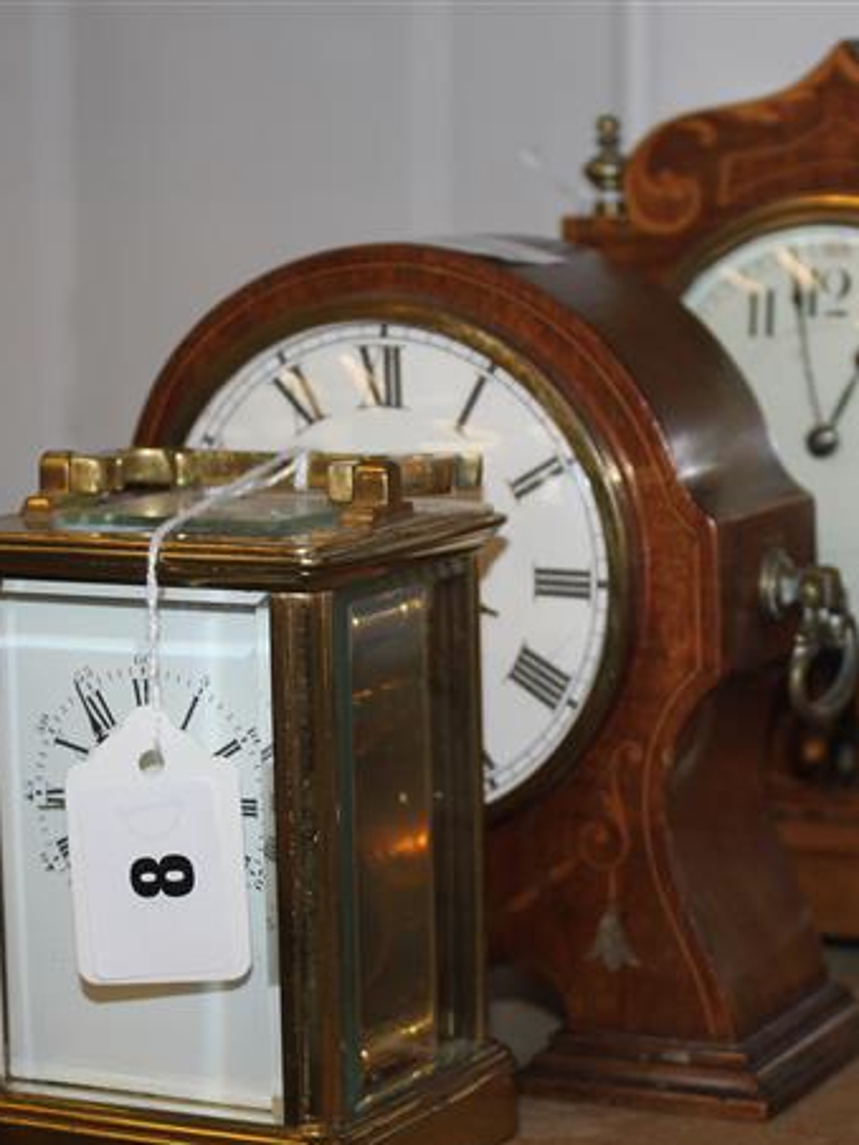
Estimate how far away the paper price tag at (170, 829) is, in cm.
74.7
